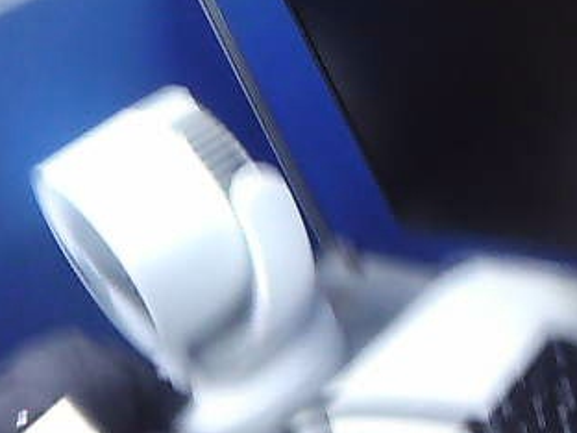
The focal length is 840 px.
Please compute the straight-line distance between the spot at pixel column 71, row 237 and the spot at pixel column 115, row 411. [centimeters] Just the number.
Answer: 14.2
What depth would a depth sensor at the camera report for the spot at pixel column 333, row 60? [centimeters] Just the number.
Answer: 49.8
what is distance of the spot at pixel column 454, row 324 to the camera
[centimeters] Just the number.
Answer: 66.3
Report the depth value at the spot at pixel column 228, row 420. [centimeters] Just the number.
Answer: 69.6
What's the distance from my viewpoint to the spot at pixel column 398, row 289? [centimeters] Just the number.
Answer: 81.4
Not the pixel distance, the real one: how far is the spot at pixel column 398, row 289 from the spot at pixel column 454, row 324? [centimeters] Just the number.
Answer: 15.4
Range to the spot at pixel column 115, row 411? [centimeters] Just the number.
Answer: 68.2
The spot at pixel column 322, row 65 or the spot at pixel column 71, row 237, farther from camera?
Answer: spot at pixel column 71, row 237
